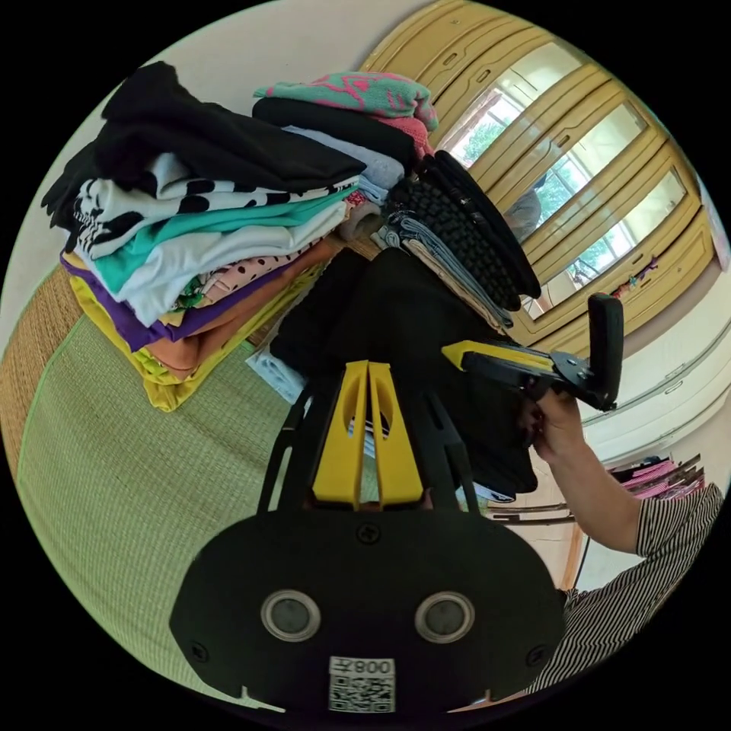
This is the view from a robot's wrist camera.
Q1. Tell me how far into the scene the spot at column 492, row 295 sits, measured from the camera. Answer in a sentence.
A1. From the viewpoint of this photo, the spot at column 492, row 295 is 0.449 m away.

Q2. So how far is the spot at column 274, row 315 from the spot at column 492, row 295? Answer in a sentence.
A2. The vector from the spot at column 274, row 315 to the spot at column 492, row 295 has a length of 0.477 m.

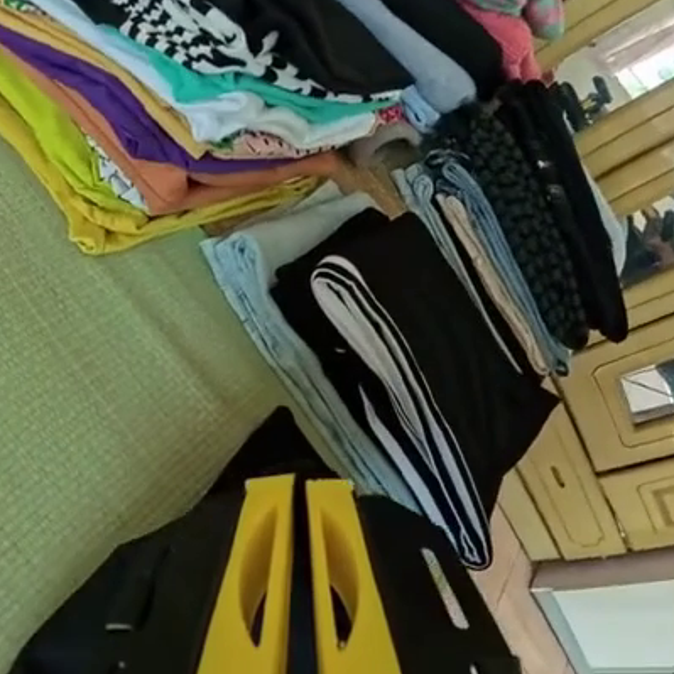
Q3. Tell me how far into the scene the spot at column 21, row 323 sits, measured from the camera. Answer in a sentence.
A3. From the viewpoint of this photo, the spot at column 21, row 323 is 0.337 m away.

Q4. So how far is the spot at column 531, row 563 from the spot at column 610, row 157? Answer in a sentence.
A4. The vector from the spot at column 531, row 563 to the spot at column 610, row 157 has a length of 1.376 m.

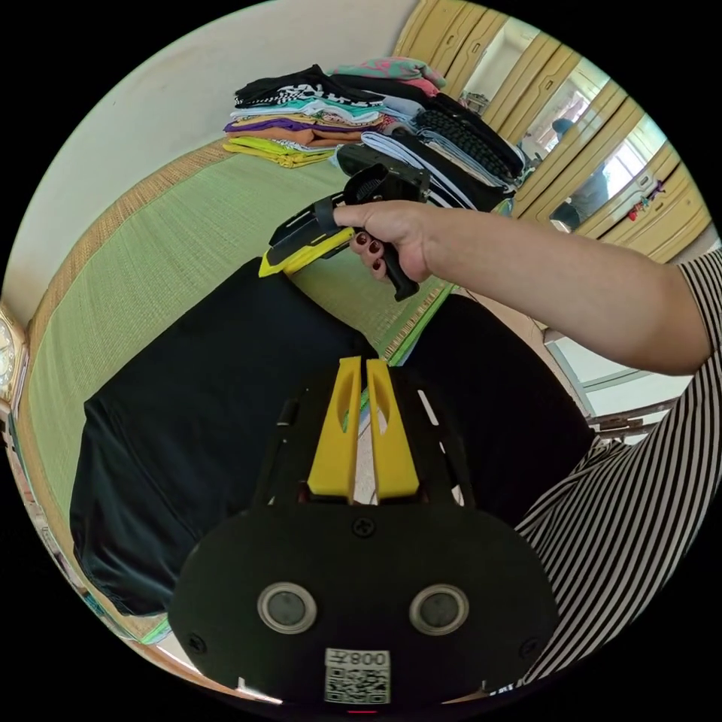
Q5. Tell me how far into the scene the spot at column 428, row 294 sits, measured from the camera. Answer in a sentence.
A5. From the viewpoint of this photo, the spot at column 428, row 294 is 0.336 m away.

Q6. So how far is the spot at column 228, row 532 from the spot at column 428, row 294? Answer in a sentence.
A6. The vector from the spot at column 228, row 532 to the spot at column 428, row 294 has a length of 0.372 m.

